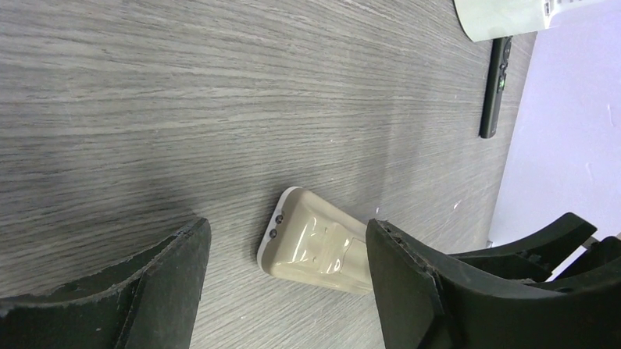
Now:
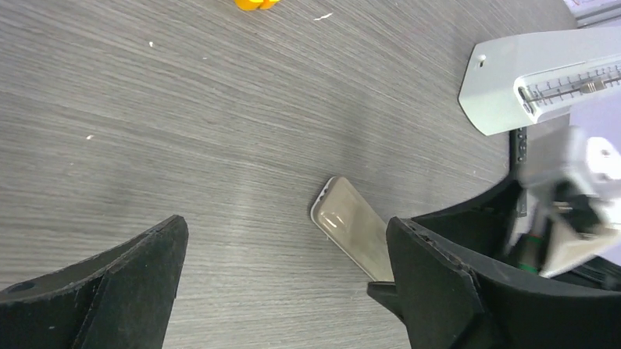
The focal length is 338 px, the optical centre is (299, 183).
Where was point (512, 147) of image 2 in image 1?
[494, 52]
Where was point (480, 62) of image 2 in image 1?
out of view
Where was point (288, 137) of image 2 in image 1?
[188, 142]
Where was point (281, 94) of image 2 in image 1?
[153, 50]
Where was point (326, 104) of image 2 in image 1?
[258, 48]
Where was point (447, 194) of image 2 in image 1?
[426, 137]
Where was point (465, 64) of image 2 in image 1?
out of view
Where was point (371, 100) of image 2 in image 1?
[337, 21]
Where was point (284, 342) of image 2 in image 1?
out of view
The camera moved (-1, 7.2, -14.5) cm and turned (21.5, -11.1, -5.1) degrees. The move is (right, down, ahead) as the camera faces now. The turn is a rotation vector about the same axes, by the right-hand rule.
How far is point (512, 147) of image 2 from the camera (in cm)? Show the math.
Match in image 1: (494, 52)
Lens distortion: small
With the camera's turn undone = (494, 52) rotated by (-21.5, 11.1, 5.1) degrees = (583, 198)
Disparity in x = 583 - 512 = 71 px
Pixels from centre = 583 - 299 = 284 px
Depth = (focal length * move right - pixels from centre * move ahead) / disparity = (338 * (-1) - 284 * (-14.5)) / 71 = (-338 - (-4118)) / 71 = 3780 / 71 = 53.2 cm
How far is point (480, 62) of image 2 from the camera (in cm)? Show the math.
Match in image 1: out of view, so can't triangulate
Depth: about 44.5 cm
